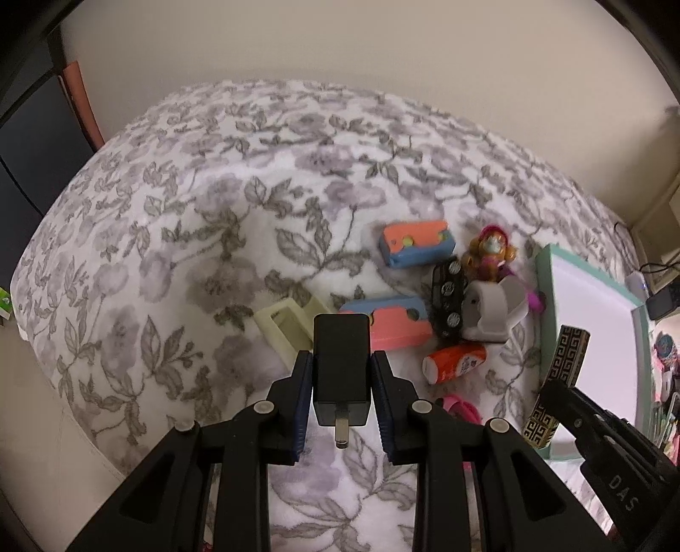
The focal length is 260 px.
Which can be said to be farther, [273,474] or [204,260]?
[204,260]

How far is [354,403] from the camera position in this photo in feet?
0.351

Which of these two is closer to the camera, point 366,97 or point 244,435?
point 244,435

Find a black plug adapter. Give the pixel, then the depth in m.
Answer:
[340, 365], 0.119 m

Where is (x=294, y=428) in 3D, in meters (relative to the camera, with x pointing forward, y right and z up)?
(0.074, -0.014, -0.043)

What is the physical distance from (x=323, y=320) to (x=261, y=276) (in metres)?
0.107

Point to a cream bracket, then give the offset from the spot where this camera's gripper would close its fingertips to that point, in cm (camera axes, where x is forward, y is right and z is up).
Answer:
(286, 325), offset (5.0, -3.7, 1.1)

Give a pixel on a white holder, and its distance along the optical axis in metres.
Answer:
(487, 312), 0.153 metres

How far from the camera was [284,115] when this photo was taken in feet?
1.135

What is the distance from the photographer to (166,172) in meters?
0.284

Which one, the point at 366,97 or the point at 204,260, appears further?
the point at 366,97

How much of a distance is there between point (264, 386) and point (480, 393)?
0.176 metres

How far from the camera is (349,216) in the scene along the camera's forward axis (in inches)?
9.97

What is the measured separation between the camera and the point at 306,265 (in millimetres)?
227

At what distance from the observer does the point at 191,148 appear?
0.308m

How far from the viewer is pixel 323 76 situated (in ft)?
1.354

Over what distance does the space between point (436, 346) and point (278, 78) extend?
0.619 meters

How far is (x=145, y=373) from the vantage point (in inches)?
6.91

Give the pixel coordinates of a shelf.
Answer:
(655,280)

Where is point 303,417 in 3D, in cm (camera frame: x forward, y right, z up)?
(8.3, -1.2, -4.4)

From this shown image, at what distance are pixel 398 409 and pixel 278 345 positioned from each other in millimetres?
107

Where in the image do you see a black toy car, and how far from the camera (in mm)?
[449,297], 193 mm
